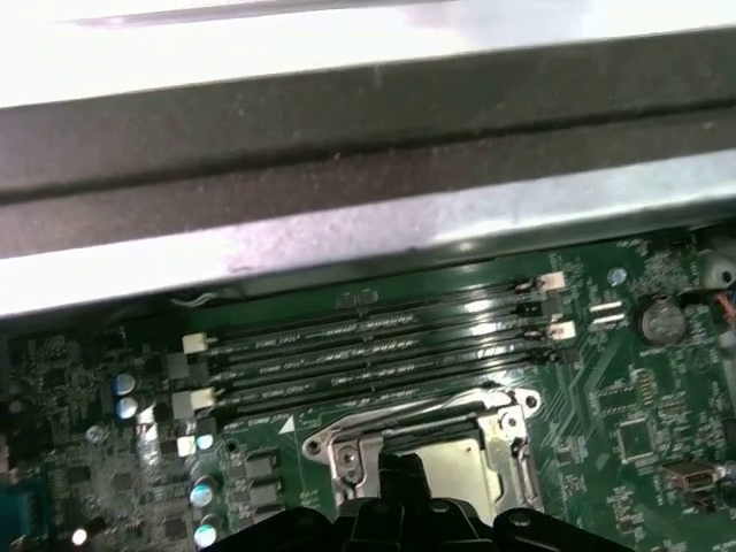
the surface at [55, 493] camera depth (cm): 17
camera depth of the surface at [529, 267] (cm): 20
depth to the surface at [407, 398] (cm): 19
